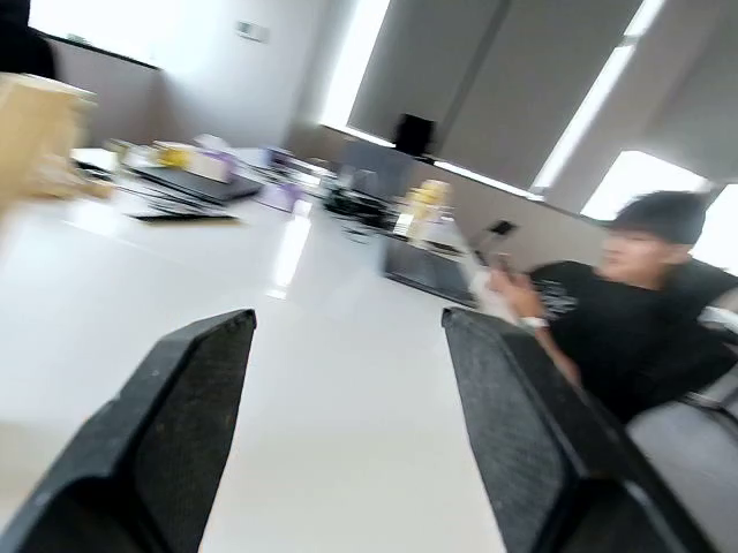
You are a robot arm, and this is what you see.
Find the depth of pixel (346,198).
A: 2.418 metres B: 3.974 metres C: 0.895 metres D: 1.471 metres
C
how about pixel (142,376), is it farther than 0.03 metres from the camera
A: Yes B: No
A
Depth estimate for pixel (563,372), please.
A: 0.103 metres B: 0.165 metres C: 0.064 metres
C
